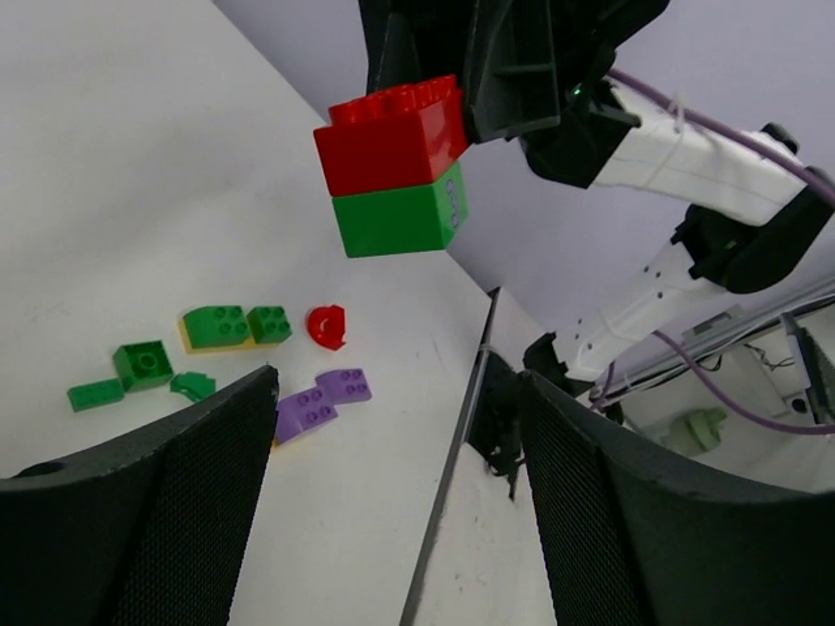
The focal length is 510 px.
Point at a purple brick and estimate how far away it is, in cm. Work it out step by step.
Location: (346, 385)
Edges: (341, 371), (345, 403)
Size in pixels = sqrt((345 - 341)^2 + (403 - 371)^2) = 32 px
Physical size: about 3.3 cm
Distance = focal length * physical size / size in pixels = 510 * 3.3 / 32 = 52.6 cm
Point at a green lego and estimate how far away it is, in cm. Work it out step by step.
Location: (412, 218)
Edges: (397, 189), (415, 251)
Size in pixels = sqrt((415 - 397)^2 + (251 - 189)^2) = 65 px
Physical size: about 1.8 cm
Distance = focal length * physical size / size in pixels = 510 * 1.8 / 65 = 14.1 cm
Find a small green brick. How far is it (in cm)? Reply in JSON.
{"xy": [106, 391], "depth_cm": 36.6}
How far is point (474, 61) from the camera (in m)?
0.173
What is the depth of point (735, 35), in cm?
64.1
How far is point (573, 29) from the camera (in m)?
0.287
